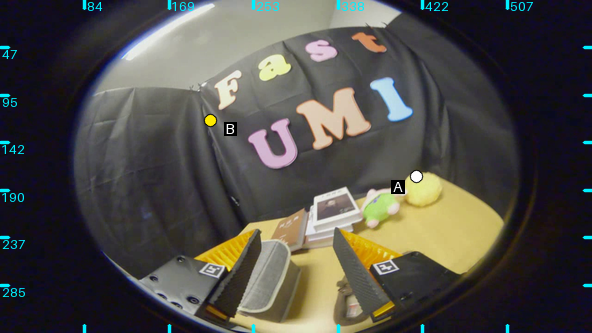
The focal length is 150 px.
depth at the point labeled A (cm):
53
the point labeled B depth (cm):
101
